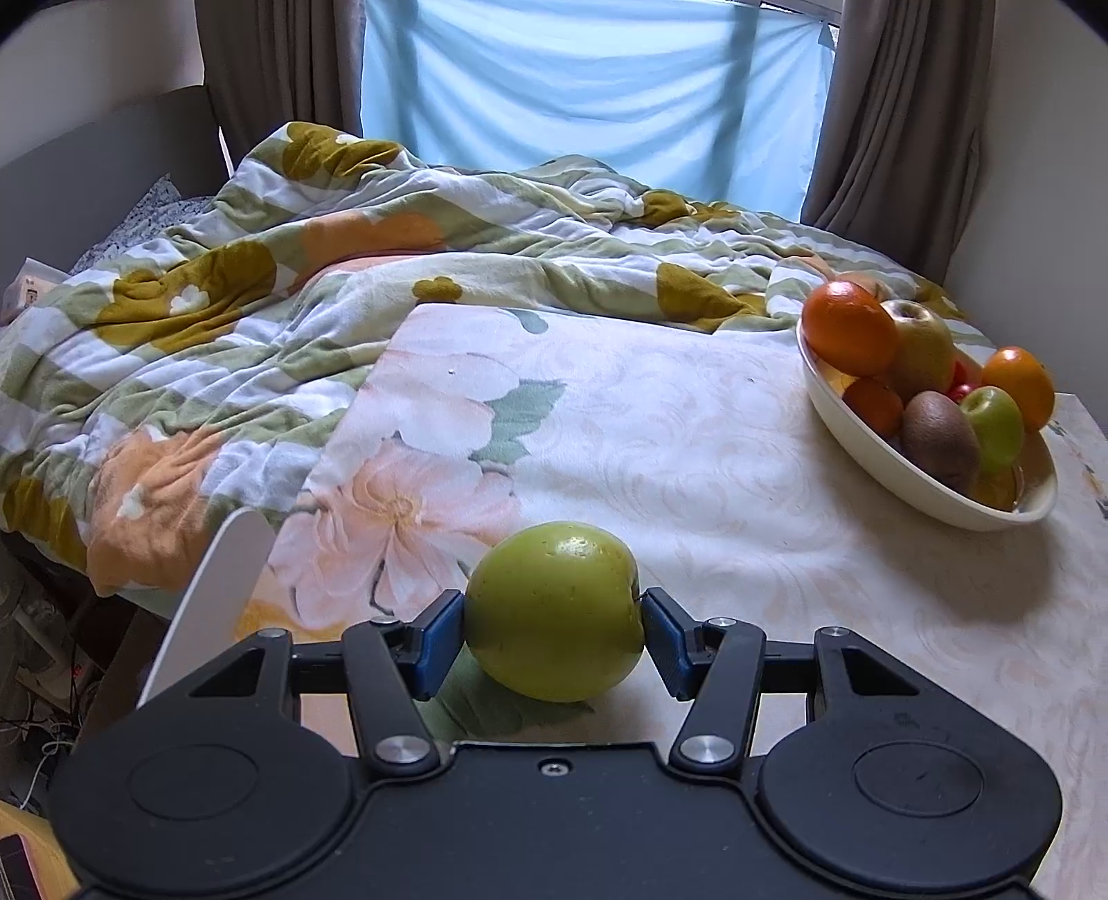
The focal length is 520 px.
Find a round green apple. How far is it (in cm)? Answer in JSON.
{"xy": [554, 613], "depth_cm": 12.4}
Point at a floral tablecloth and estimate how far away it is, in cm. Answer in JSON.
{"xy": [692, 443], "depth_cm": 24.1}
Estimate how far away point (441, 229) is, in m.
0.74
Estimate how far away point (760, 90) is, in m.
1.03
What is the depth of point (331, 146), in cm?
76.2
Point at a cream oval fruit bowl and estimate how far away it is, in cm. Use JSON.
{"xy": [893, 464], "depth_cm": 19.9}
